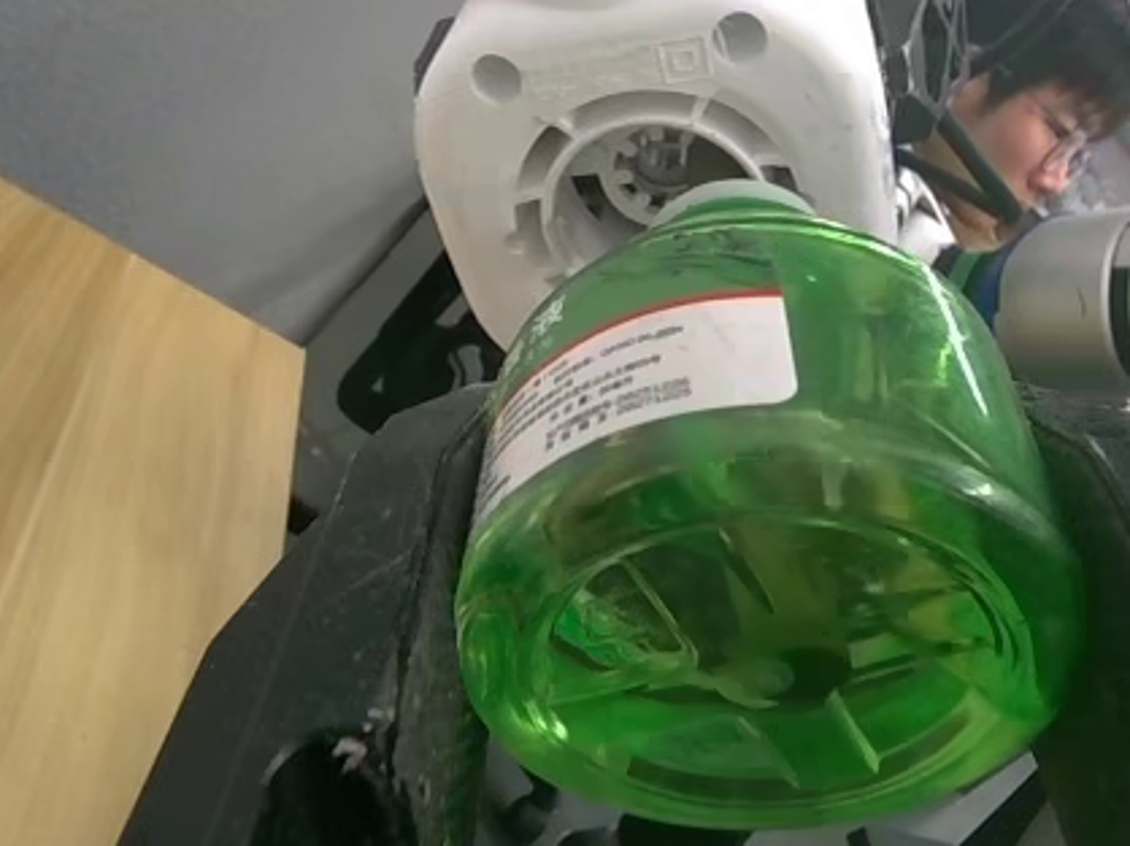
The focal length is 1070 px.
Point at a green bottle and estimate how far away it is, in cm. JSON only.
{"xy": [820, 577], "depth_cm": 6.8}
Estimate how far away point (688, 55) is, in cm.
10.7
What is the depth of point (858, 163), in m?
0.115
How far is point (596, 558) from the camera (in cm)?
6.6
